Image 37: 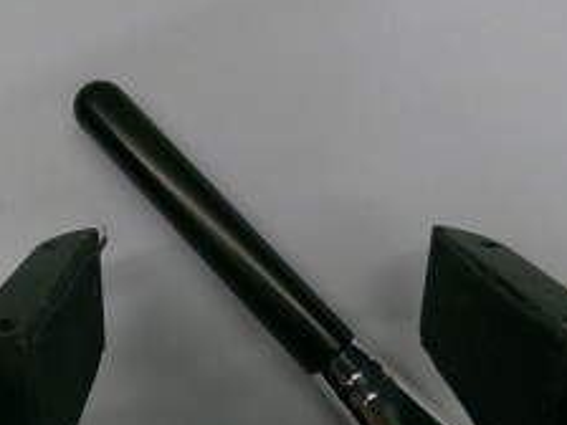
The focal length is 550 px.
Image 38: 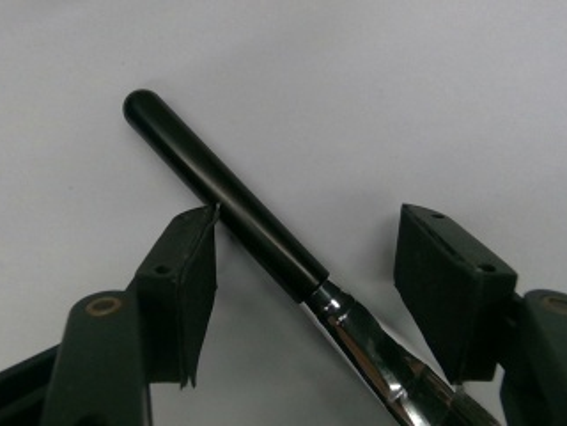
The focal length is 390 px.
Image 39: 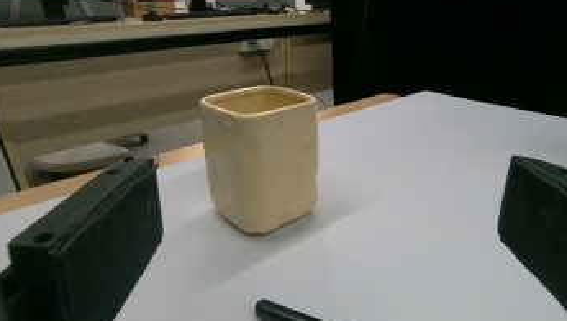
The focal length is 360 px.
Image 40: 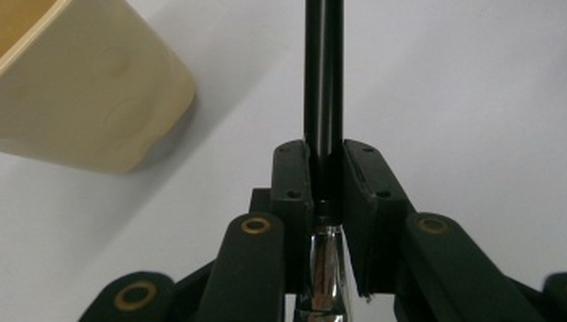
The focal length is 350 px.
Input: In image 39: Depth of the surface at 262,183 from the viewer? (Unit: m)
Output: 0.277 m
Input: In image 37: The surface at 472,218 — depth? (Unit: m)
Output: 0.118 m
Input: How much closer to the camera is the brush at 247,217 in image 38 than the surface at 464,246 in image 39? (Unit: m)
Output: 0.182 m
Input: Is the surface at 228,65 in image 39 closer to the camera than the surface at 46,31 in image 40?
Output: no
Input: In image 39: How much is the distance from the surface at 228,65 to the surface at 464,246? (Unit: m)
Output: 1.456 m
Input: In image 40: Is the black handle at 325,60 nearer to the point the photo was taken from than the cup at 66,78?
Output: yes
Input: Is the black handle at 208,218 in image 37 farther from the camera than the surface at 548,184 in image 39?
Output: yes
